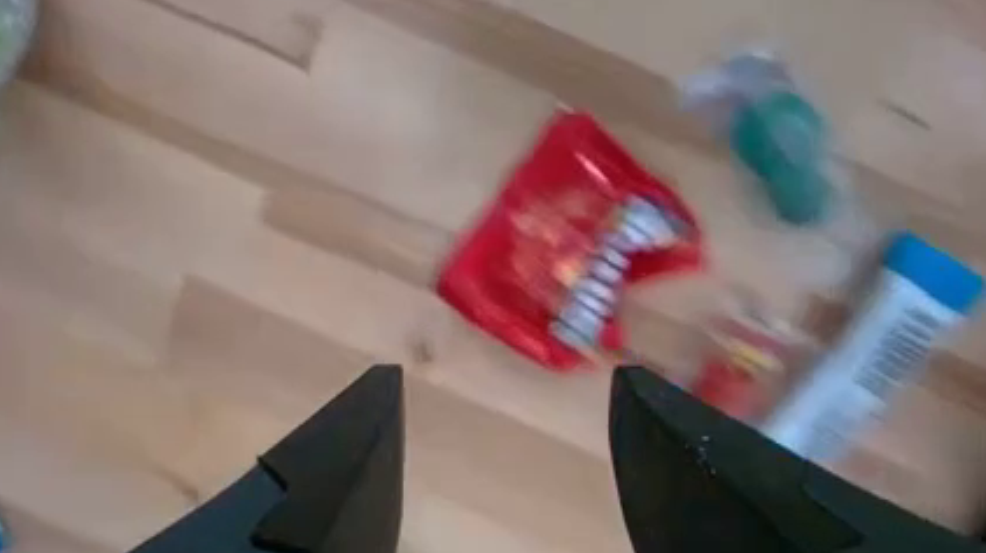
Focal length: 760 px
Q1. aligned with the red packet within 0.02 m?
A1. no

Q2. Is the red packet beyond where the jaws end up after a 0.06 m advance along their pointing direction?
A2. yes

